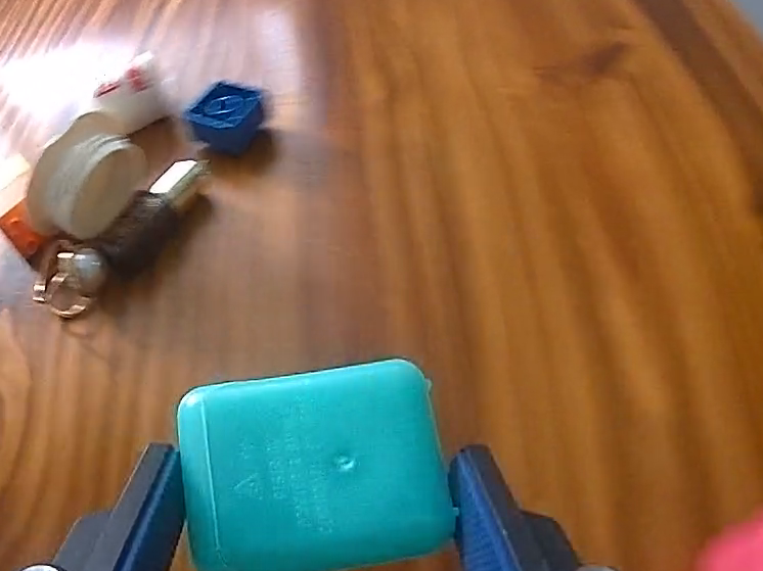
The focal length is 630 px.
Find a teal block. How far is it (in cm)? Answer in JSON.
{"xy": [313, 470], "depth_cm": 11.1}
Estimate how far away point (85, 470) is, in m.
0.233
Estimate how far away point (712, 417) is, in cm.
20.2
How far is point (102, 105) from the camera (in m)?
0.313
